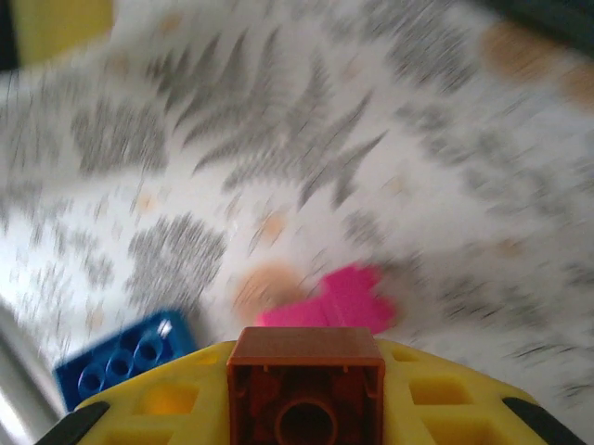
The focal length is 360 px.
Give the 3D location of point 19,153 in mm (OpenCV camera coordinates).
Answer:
(-181, -45, 232)

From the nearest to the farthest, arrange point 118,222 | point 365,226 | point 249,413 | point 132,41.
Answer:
point 249,413
point 365,226
point 118,222
point 132,41

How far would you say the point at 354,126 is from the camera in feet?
0.67

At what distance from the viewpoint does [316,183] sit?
20.1 cm

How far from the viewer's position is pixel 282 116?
0.21m

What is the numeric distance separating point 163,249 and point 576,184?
222 mm

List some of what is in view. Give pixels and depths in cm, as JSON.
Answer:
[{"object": "boxy orange-brown lego", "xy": [306, 375], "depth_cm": 7.4}]

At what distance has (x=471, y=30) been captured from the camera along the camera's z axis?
0.21 meters

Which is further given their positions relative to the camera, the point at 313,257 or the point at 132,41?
the point at 132,41

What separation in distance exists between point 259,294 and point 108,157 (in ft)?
0.42

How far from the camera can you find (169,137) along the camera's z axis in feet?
0.72

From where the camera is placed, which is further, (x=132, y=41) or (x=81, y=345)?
(x=132, y=41)

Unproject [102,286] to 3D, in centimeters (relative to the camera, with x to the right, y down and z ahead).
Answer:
(-11.3, 3.7, 20.5)

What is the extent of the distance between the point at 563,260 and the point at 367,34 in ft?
0.54

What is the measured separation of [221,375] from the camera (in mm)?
73

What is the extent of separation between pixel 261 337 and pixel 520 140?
180mm

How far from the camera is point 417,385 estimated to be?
6.9 cm

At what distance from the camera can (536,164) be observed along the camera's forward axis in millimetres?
186
